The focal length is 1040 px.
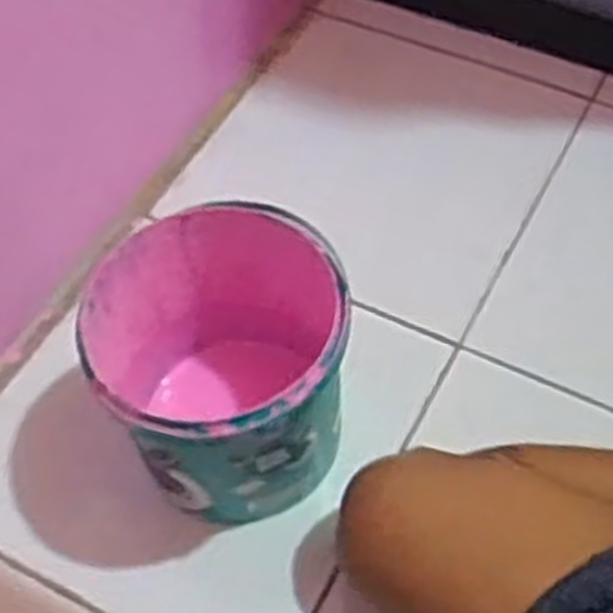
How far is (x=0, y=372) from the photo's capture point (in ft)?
2.621

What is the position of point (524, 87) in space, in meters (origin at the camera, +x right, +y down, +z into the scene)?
(0.200, -0.201, 0.934)

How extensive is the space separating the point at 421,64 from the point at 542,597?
1.766ft

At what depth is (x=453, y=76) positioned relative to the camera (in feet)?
3.103

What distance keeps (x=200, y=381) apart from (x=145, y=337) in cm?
9.4

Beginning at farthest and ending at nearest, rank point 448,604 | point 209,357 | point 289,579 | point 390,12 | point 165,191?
point 390,12 → point 165,191 → point 209,357 → point 289,579 → point 448,604

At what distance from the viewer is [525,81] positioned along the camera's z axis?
0.936 m

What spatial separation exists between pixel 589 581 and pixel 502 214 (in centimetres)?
39.5

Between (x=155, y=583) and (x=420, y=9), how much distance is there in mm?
589

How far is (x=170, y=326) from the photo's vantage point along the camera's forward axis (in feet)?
2.342

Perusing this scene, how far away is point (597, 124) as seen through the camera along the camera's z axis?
0.912 meters

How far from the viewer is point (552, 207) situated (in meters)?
0.904

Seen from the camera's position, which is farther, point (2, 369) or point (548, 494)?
point (2, 369)

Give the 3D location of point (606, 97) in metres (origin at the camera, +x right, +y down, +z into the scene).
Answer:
(0.270, -0.188, 0.915)

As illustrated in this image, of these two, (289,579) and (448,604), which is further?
(289,579)

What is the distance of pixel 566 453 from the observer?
26.19 inches

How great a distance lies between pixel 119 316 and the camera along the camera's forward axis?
0.683 m

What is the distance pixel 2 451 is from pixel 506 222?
0.453 m

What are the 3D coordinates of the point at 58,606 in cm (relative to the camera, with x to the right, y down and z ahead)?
(-16.4, 19.9, 70.5)

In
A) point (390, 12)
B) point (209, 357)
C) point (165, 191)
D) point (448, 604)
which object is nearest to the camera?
point (448, 604)

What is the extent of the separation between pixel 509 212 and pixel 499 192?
0.064ft

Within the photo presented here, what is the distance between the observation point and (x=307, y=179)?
89.0 cm

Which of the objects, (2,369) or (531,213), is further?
(531,213)
